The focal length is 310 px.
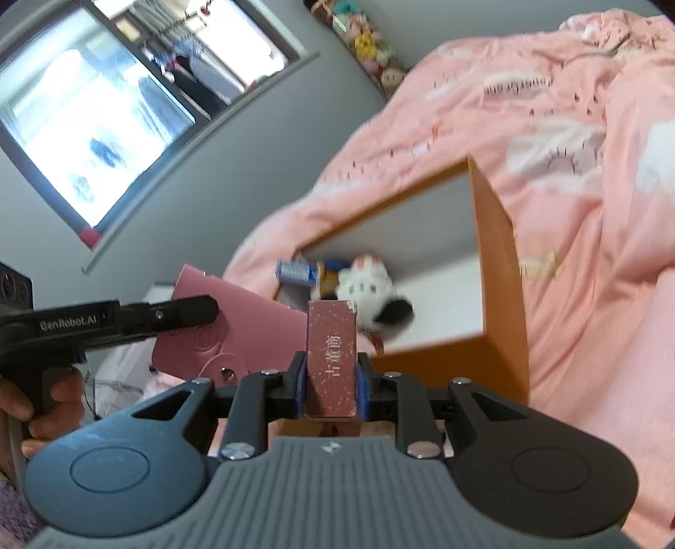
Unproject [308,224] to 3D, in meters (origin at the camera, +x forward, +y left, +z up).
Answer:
(0.576, 0.044, 0.111)

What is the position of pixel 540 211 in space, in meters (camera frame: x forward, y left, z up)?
(0.329, -0.262, 0.092)

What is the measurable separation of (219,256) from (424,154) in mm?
1191

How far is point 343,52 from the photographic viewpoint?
6.135ft

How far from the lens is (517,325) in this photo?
0.238 m

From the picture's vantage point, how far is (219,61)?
2.130 metres

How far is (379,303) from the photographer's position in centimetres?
38.3

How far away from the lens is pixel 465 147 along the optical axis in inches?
17.63

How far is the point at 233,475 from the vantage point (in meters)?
0.046

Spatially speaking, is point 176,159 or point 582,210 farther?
point 176,159

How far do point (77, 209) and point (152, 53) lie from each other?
5.761ft

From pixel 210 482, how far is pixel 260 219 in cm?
165.8

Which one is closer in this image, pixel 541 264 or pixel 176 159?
pixel 541 264

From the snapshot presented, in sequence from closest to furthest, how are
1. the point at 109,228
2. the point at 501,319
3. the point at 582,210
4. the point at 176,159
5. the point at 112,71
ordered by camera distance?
the point at 501,319, the point at 582,210, the point at 109,228, the point at 176,159, the point at 112,71

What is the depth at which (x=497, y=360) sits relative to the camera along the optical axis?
0.632ft

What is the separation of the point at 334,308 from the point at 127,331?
11.6cm

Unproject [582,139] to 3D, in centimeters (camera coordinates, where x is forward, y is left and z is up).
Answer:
(30.8, -35.6, 20.6)

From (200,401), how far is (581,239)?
0.381 meters

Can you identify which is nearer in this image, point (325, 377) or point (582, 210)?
point (325, 377)

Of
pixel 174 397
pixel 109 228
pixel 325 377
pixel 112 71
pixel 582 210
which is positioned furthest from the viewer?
pixel 112 71

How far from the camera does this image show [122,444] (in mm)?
49

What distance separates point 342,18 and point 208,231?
5.673 feet

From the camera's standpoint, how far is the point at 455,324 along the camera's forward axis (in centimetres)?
33.8
